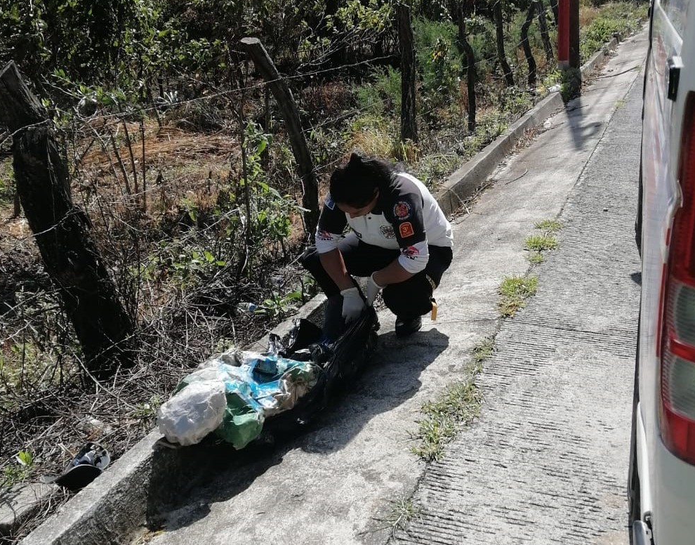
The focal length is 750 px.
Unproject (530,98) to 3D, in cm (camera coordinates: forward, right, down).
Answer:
(1008, 245, -233)

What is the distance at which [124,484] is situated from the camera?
9.65 ft

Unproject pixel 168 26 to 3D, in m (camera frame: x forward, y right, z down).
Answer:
(9.58, -2.27, -3.13)

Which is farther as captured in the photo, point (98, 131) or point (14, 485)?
point (98, 131)

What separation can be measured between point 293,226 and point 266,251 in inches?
43.3

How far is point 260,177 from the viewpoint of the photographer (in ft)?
19.0

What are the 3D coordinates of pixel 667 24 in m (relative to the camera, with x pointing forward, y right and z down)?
(2.19, 0.93, -0.72)

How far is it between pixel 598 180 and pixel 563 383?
3467mm

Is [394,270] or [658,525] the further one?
[394,270]

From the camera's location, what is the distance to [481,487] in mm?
2897

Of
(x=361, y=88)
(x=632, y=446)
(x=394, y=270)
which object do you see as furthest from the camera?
(x=361, y=88)

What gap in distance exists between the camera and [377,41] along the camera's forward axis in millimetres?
14031

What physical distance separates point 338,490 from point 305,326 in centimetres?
111

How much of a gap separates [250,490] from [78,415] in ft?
3.37

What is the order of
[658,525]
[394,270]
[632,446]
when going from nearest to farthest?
[658,525], [632,446], [394,270]

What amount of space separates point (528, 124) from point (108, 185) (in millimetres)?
5325

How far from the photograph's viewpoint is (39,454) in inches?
133

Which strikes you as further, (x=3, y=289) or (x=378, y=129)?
(x=378, y=129)

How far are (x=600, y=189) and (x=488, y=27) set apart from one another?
9.37 metres

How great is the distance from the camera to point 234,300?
4690mm

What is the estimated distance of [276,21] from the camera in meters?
9.84

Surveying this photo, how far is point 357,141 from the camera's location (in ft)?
27.4

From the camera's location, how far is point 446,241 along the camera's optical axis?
4230mm
